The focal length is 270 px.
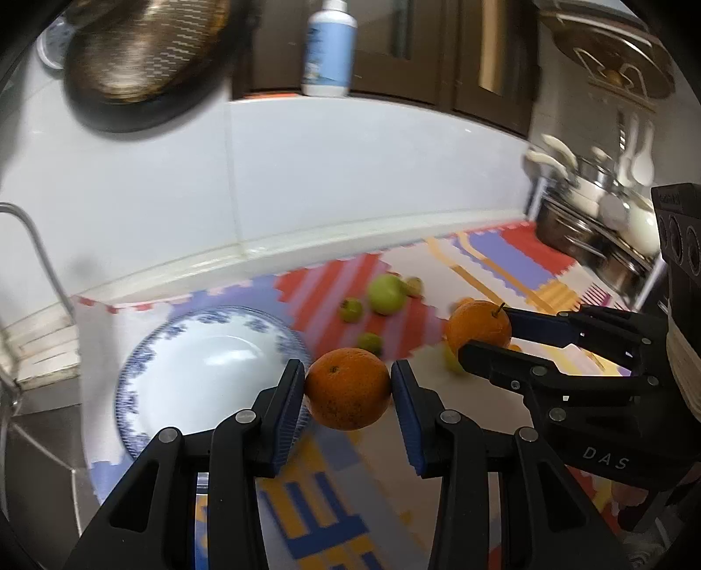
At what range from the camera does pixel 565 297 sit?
1.285 ft

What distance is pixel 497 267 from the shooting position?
17.56 inches

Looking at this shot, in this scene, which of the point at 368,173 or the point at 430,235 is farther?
the point at 430,235

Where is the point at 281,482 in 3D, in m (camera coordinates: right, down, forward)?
(-0.052, 0.145, 0.172)

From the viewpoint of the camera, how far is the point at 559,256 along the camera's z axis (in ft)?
1.695

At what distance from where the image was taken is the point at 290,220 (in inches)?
13.83

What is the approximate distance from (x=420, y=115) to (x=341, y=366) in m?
0.389

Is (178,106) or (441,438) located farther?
(178,106)

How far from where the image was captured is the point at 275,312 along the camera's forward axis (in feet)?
1.061

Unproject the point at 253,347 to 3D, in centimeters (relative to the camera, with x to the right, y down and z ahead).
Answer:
(-10.0, 5.3, 27.3)

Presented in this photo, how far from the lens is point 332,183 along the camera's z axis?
1.133ft

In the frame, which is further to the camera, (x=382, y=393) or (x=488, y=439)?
(x=382, y=393)

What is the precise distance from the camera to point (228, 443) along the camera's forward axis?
2.44 inches

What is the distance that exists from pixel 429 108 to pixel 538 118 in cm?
43.0

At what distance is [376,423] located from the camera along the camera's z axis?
0.221 meters

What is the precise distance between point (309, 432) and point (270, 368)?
0.253 ft

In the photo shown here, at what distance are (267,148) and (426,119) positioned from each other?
246 millimetres

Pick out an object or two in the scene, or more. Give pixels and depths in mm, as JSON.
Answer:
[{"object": "blue-and-white plate", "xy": [184, 376], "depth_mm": 234}]
